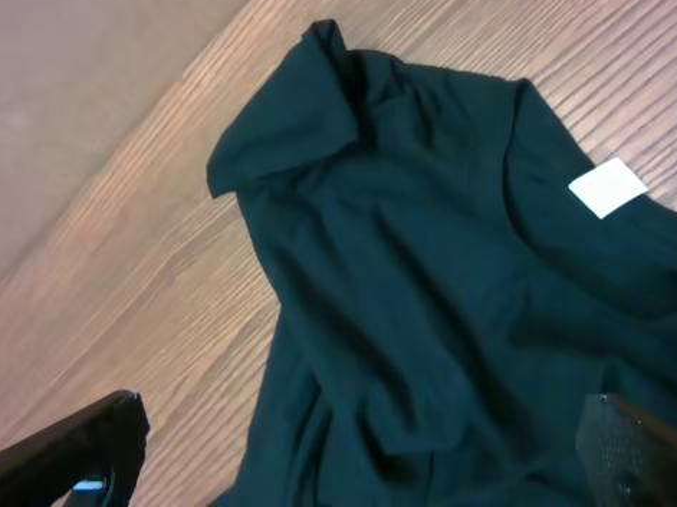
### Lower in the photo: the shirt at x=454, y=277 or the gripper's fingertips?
The gripper's fingertips

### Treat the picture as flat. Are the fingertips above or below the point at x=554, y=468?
Above

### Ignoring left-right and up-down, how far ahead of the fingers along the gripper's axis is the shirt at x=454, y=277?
21.2 cm

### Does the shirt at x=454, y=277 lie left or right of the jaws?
Right

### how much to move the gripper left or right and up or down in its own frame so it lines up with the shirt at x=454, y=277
6.2 cm right and 8.2 cm down

